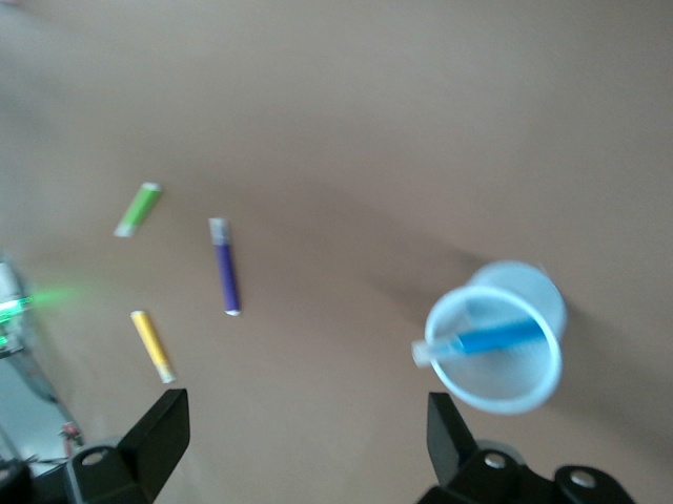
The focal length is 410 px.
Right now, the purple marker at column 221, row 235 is 40.9 cm from the gripper tips.
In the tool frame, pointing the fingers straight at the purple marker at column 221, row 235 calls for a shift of 14.1 cm left and 4.0 cm up.
